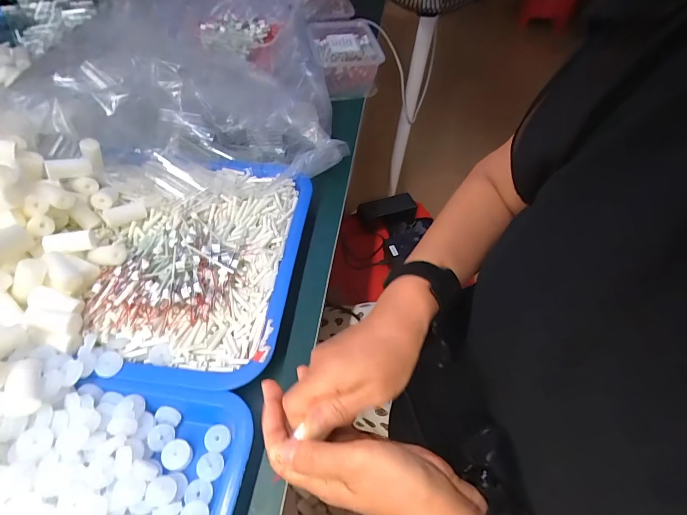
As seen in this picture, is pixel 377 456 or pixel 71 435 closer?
pixel 377 456

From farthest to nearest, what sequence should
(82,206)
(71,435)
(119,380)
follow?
(82,206)
(119,380)
(71,435)

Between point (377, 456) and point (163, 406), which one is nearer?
point (377, 456)

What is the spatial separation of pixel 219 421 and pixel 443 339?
0.21 meters

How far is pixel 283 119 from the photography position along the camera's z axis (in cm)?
46.5

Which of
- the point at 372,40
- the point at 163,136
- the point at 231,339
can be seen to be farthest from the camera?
the point at 372,40

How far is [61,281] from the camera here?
329 mm

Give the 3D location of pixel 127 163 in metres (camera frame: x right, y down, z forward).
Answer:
(-0.271, -0.118, 0.448)

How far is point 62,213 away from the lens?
37.7cm

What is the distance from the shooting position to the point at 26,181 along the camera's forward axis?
0.36 metres

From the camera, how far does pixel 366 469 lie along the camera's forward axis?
223mm

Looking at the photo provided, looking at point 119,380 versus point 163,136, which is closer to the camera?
point 119,380

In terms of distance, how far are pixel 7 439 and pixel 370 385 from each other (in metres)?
0.27

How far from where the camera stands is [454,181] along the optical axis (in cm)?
208.0

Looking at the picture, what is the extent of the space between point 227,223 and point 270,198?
0.06m

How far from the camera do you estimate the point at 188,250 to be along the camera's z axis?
37.8cm

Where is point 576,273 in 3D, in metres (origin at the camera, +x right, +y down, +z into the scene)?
(0.175, 0.012, 0.269)

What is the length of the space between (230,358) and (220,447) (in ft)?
0.24

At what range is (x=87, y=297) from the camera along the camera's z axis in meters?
0.35

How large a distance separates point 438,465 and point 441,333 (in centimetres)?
11.2

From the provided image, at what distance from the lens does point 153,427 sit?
0.30 metres

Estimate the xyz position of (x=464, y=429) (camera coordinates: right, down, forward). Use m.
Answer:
(0.100, 0.142, 0.296)

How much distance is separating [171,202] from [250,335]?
0.643 ft
